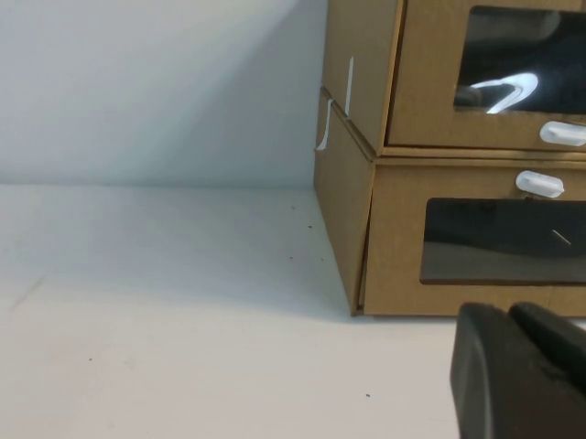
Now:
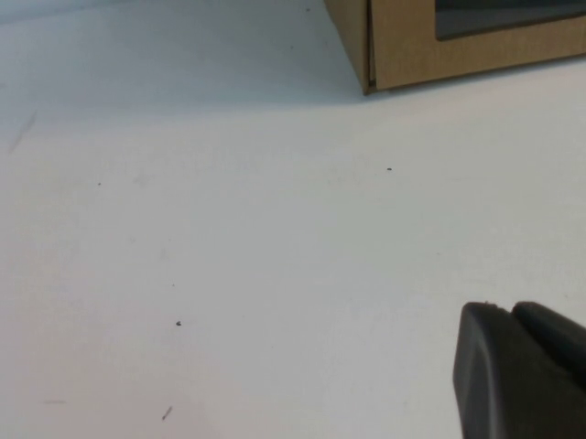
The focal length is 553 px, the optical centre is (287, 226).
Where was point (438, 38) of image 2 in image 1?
[421, 281]
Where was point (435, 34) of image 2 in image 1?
[419, 277]
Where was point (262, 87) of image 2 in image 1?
[260, 290]
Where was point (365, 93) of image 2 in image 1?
[352, 314]
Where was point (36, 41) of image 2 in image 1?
[61, 207]
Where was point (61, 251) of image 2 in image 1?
[38, 423]
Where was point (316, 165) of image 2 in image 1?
[299, 377]
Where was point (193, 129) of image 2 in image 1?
[190, 318]
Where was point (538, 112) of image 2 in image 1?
hidden
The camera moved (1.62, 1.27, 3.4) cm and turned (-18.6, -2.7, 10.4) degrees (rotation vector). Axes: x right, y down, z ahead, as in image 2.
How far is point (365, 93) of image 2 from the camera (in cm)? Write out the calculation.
Same point in image 1: (352, 314)
Lens distortion: small
Without the rotation = (352, 314) rotated by (18.6, 2.7, -10.4) degrees = (378, 118)
Disparity in y = 118 - 93 = 25 px
Pixels from centre = 118 - 226 = -108 px
Depth = (focal length · move down - pixels from centre · move ahead) / disparity = (553 · 1.27 - (-108) · 3.4) / 25 = (702.31 - (-367.2)) / 25 = 1069.51 / 25 = 42.8 cm
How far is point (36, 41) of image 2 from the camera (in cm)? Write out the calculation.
Same point in image 1: (61, 207)
Lens distortion: small
Without the rotation = (61, 207) rotated by (18.6, 2.7, -10.4) degrees = (63, 64)
Disparity in x = 63 - 36 = 27 px
Pixels from centre = 63 - 287 = -224 px
Depth = (focal length · move right - pixels from centre · move ahead) / disparity = (553 · 1.62 - (-224) · 3.4) / 27 = (895.86 - (-761.6)) / 27 = 1657.46 / 27 = 61.4 cm
